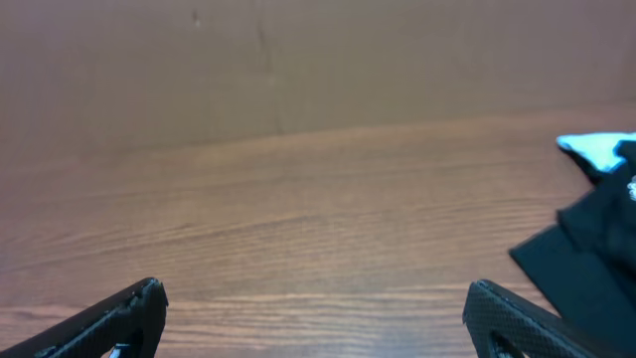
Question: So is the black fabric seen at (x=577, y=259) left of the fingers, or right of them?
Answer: Looks like right.

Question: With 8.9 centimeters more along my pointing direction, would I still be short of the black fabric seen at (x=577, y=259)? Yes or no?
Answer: yes

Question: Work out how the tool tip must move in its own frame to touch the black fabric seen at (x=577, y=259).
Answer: Move the gripper 25.3 centimeters to the right, 12.9 centimeters down and 17.9 centimeters forward.

